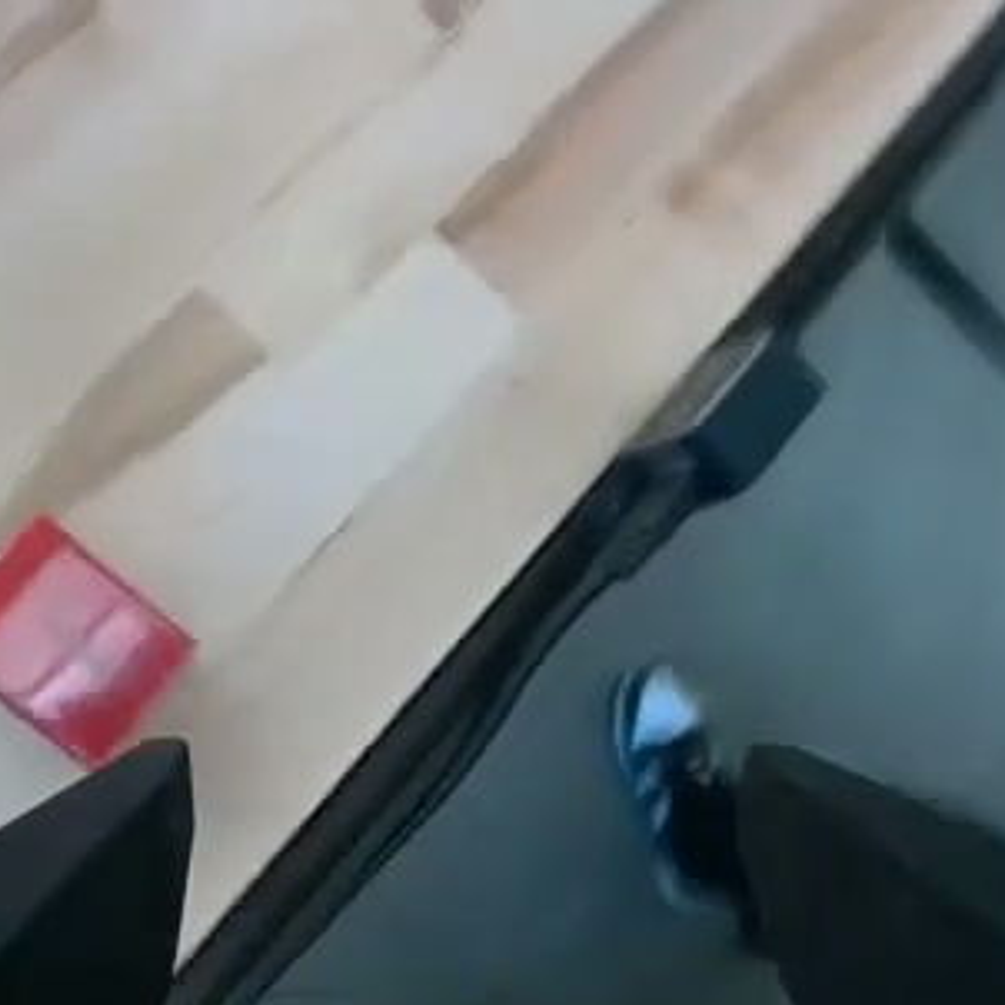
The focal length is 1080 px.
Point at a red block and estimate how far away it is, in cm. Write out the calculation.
Location: (54, 633)
Opposite edges: (13, 706), (117, 581)
Apparent size = √((117 − 13)² + (706 − 581)²) = 163 px
Physical size ≈ 4.2 cm
Distance from the camera = focal length × physical size ÷ apparent size = 1080 × 4.2 ÷ 163 = 27.8 cm
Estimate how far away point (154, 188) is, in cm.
33.0
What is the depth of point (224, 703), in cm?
32.0
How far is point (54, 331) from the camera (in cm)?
31.8
